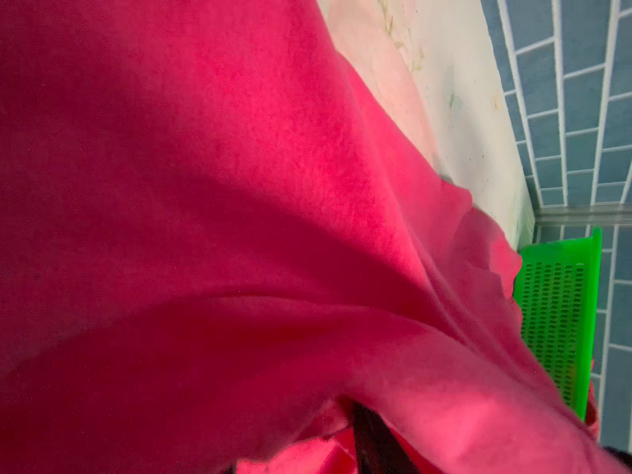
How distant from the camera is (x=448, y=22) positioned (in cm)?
23.3

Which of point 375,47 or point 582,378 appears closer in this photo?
point 375,47

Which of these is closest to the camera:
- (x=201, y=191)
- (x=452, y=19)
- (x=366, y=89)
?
(x=201, y=191)

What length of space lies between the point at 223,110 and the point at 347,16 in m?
0.095

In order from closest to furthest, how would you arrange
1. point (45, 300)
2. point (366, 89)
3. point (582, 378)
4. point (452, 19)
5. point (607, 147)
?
point (45, 300), point (366, 89), point (452, 19), point (582, 378), point (607, 147)

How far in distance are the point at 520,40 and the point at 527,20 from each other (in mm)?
22

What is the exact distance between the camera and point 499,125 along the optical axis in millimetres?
371

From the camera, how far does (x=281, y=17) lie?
0.307 feet

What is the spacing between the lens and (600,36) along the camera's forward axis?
1.098ft

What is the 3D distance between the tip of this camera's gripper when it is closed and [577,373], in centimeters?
51.9

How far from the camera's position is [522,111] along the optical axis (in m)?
0.444

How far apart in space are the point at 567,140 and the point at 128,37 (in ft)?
2.017

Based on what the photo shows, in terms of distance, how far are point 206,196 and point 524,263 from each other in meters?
0.584

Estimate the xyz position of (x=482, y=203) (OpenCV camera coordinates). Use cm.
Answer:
(19.7, -3.5, 33.8)

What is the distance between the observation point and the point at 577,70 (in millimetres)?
372

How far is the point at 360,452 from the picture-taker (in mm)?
79

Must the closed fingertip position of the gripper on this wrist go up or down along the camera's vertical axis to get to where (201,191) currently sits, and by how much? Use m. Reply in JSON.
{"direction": "up", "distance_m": 0.071}

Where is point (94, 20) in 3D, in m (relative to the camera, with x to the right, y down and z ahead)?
(-0.054, -0.049, 0.064)

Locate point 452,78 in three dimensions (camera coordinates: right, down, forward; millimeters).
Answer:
(114, -124, 246)

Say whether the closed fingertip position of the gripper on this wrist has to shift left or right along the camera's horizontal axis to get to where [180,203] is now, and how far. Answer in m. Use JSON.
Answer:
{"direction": "left", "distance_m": 0.032}

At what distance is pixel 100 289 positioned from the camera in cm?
6.2

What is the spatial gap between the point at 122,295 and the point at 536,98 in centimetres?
54.0

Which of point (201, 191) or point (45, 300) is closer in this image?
point (45, 300)

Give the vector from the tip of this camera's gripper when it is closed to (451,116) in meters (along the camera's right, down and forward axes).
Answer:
(0.124, -0.154, 0.159)

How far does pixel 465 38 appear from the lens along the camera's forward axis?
26.3 centimetres

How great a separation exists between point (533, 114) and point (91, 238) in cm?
56.6

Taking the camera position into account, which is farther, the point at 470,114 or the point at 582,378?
the point at 582,378
